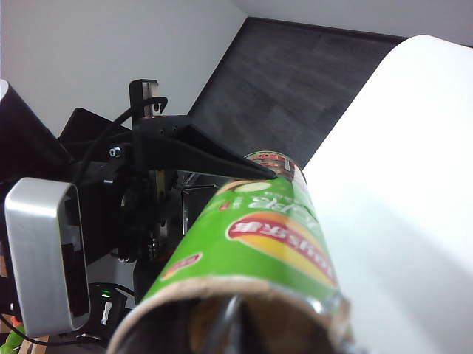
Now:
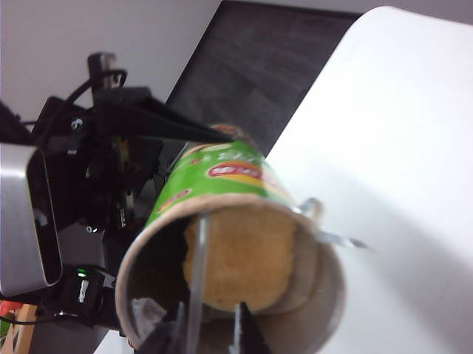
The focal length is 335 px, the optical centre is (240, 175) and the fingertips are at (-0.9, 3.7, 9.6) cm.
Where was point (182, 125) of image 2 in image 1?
[223, 159]
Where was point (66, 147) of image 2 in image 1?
[103, 176]
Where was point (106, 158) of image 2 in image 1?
[141, 187]
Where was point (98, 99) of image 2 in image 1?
[138, 131]
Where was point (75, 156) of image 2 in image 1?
[111, 186]
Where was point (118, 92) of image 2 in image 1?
[159, 122]
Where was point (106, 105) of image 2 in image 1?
[145, 137]
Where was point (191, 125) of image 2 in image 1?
[232, 159]
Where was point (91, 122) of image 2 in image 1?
[129, 150]
